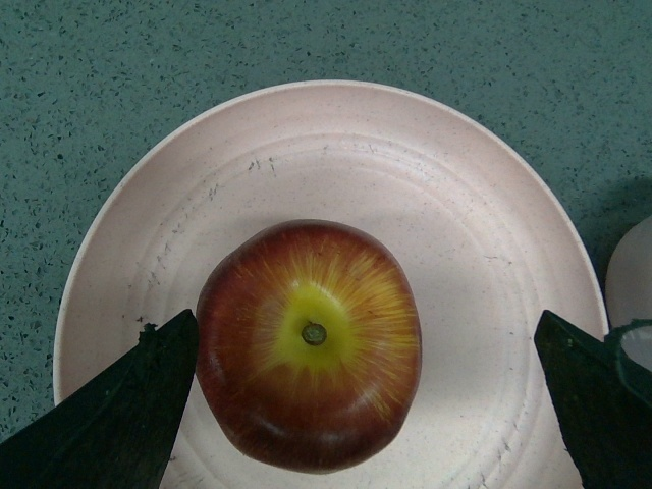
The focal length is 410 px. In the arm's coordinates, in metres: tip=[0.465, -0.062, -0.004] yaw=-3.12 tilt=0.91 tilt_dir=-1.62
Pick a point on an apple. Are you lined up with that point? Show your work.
Apple: pixel (309, 361)
Spot straight below the gripper: (357, 333)
Error right in the image ≈ -0.012 m
Error up in the image ≈ -0.008 m
Image right, in the arm's axes = (cos(yaw), sin(yaw)) = (cos(-3.12), sin(-3.12)) = (-1.000, -0.022)
Image up, in the arm's axes = (-sin(yaw), cos(yaw)) = (0.022, -1.000)
Move = error right × image right + error up × image up = -0.012 × (-1.000, -0.022) + (-0.008) × (0.022, -1.000) = (0.012, 0.008) m
Target = tip + move = (0.465, -0.062) + (0.012, 0.008) = (0.477, -0.054) m
Length of the move = √(0.012² + 0.008²) = 0.014 m
Lined up (within 0.02 m)? 0.014 < 0.02, so yes
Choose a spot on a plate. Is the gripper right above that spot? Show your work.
Plate: pixel (377, 158)
Spot straight below the gripper: (357, 333)
Error right in the image ≈ 0.021 m
Error up in the image ≈ 0.096 m
Image right, in the arm's axes = (cos(yaw), sin(yaw)) = (cos(-3.12), sin(-3.12)) = (-1.000, -0.022)
Image up, in the arm's axes = (-sin(yaw), cos(yaw)) = (0.022, -1.000)
Move = error right × image right + error up × image up = 0.021 × (-1.000, -0.022) + 0.096 × (0.022, -1.000) = (-0.019, -0.096) m
Target = tip + move = (0.465, -0.062) + (-0.019, -0.096) = (0.446, -0.158) m
Length of the move = √((-0.019)² + (-0.096)²) = 0.098 m
Lined up (within 0.02 m)? 0.098 ≥ 0.02, so no
